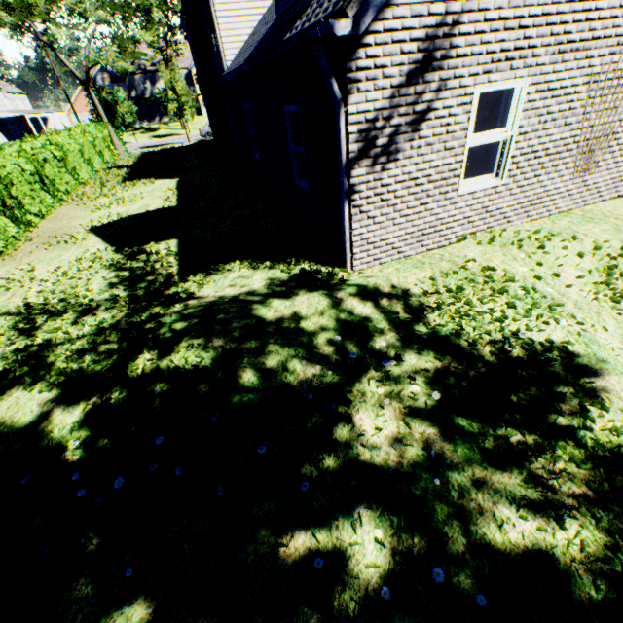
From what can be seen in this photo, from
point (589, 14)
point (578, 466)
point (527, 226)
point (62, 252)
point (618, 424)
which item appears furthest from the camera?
point (62, 252)

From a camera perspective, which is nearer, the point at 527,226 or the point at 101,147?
the point at 527,226

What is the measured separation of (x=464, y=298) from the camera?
14.6 ft

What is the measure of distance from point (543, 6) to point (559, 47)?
2.32ft

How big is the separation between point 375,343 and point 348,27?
11.5ft

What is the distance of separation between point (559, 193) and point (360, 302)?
535 cm

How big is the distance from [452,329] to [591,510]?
2.11 metres

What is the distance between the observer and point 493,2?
4156 millimetres

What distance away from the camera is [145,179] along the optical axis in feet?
51.4

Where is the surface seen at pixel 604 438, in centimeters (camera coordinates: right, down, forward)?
(270, 117, 288)

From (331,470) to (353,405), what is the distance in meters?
0.72

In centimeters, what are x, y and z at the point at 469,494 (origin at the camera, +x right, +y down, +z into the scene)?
(135, 156, 266)

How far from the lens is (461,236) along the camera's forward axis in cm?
608

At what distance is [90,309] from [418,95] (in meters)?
6.54

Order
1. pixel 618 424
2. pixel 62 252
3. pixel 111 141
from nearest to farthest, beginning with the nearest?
pixel 618 424, pixel 62 252, pixel 111 141

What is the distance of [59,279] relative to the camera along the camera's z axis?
7.09m

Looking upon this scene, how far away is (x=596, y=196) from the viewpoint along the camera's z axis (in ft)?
22.6

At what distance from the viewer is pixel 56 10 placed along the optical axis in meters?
22.3

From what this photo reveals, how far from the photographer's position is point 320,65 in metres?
3.93

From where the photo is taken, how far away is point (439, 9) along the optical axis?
398cm

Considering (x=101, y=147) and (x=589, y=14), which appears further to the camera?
(x=101, y=147)

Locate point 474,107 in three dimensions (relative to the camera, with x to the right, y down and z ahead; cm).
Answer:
(253, -316, 483)
